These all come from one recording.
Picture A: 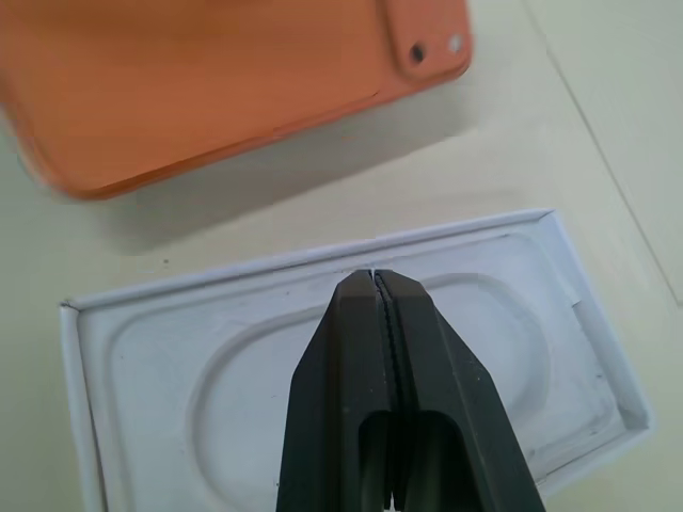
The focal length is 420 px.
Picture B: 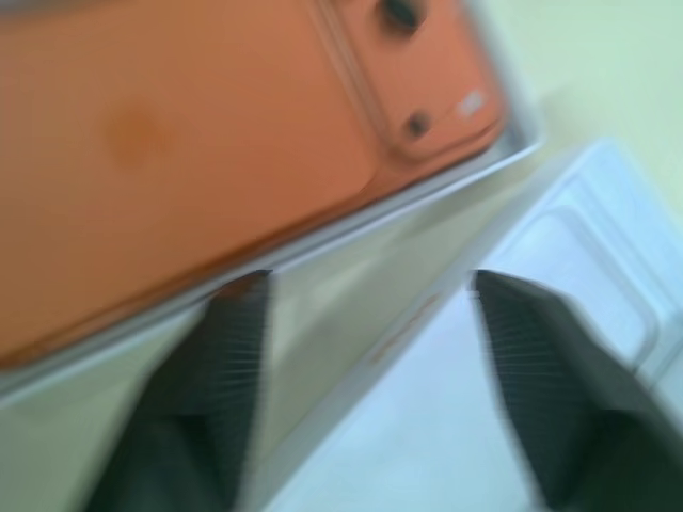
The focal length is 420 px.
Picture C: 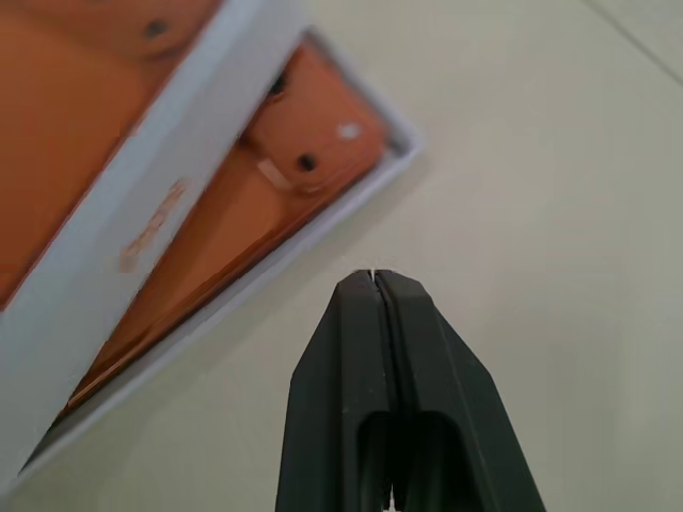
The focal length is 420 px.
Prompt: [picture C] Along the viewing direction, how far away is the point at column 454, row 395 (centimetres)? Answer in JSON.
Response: {"estimate_cm": 6.0}

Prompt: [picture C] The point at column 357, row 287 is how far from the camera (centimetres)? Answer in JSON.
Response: {"estimate_cm": 8.1}

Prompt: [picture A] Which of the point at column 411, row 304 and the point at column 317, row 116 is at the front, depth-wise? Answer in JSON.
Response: {"estimate": "point at column 411, row 304"}

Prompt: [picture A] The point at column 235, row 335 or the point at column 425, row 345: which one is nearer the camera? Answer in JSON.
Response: {"estimate": "point at column 425, row 345"}

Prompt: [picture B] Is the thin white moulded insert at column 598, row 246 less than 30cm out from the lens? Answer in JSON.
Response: {"estimate": true}

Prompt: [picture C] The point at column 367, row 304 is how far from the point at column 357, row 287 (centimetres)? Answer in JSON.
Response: {"estimate_cm": 0.7}

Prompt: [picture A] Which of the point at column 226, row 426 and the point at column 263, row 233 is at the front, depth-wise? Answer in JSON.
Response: {"estimate": "point at column 226, row 426"}

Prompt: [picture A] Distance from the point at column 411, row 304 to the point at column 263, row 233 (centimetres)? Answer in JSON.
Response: {"estimate_cm": 9.3}

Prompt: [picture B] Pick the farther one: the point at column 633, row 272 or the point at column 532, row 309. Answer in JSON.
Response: {"estimate": "point at column 633, row 272"}

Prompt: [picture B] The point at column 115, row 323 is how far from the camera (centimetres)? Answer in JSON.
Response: {"estimate_cm": 12.1}

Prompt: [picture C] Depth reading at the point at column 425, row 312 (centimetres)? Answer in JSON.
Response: {"estimate_cm": 7.3}

